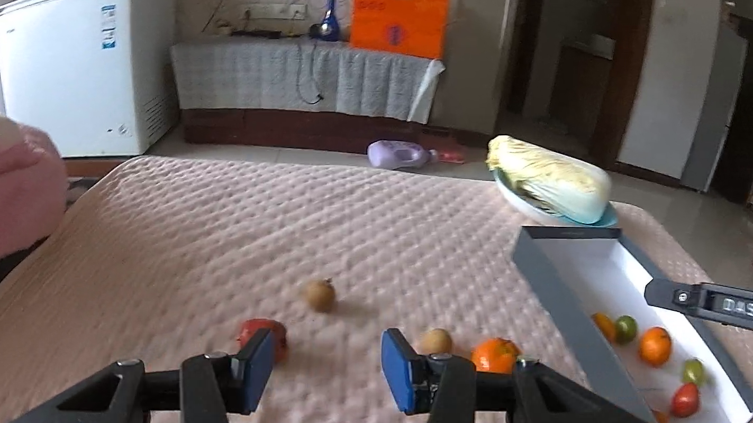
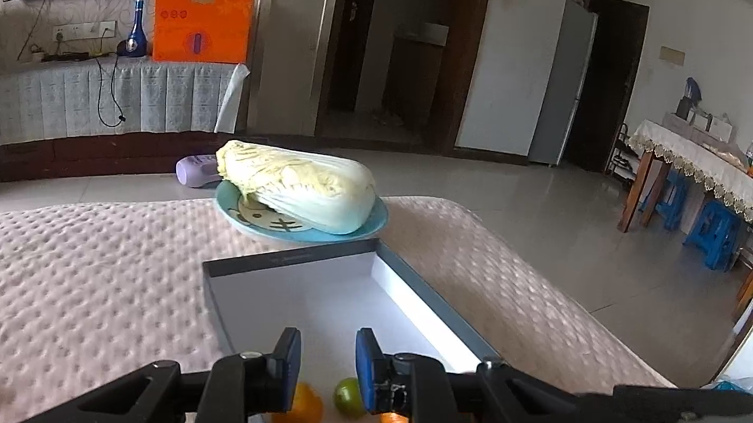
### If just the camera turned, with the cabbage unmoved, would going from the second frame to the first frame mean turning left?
Yes.

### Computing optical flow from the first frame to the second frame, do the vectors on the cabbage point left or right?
Left.

